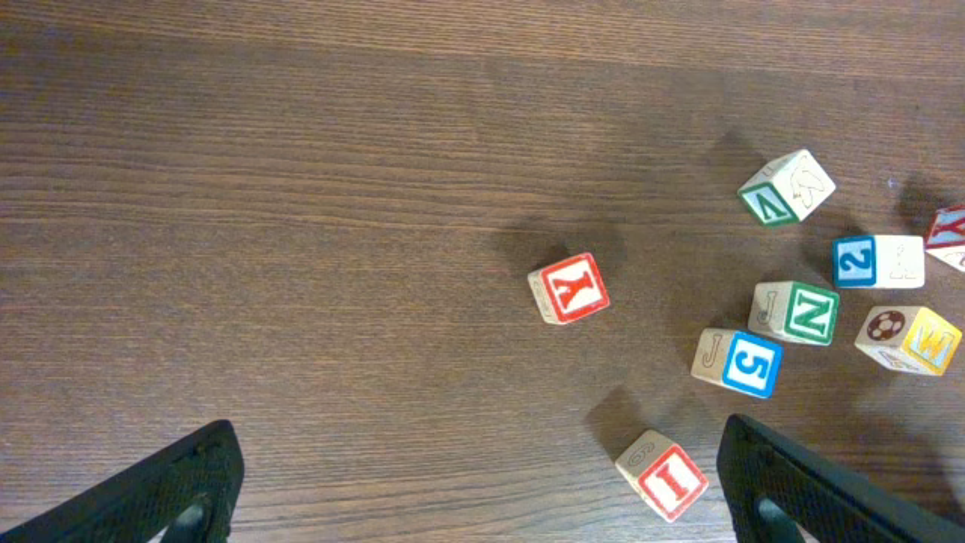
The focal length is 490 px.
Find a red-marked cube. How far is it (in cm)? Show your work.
Position in the image: (567, 287)
Edge pixels: (558, 263), (580, 318)
Span in the image = sqrt((580 - 558)^2 + (318 - 263)^2) = 59 px
True span ≈ 3.0 cm
Depth = focal length * true span / span in the image = 490 * 3.0 / 59 = 24.9 cm
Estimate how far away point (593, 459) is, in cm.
27.9
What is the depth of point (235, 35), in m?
0.274
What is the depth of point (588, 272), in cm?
25.3
